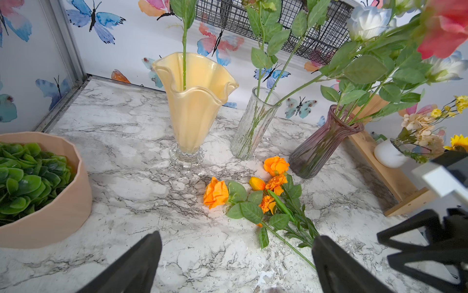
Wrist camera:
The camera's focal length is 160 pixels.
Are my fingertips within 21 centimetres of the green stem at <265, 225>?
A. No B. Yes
A

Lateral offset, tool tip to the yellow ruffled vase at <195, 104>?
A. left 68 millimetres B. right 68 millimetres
A

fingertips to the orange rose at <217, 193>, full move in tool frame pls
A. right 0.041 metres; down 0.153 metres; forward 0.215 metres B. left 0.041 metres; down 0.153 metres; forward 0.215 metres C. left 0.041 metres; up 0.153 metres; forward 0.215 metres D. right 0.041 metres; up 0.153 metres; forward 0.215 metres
B

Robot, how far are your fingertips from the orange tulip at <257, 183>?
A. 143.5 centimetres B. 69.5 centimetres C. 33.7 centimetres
C

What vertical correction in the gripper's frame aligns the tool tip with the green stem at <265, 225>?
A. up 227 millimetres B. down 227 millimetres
B

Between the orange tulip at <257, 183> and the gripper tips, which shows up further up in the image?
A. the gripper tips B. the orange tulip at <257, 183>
B

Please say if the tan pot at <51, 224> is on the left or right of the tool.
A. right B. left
B

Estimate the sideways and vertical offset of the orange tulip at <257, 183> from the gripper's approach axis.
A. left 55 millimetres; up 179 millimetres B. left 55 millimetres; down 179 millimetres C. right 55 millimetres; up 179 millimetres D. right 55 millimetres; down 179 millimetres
D

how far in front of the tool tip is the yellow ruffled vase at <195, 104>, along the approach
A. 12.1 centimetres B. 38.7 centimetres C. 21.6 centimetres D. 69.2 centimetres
C

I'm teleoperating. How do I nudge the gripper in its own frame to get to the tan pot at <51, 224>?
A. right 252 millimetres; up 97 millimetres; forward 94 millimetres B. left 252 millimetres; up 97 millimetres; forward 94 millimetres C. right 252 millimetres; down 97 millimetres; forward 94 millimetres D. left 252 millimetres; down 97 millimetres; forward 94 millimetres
D

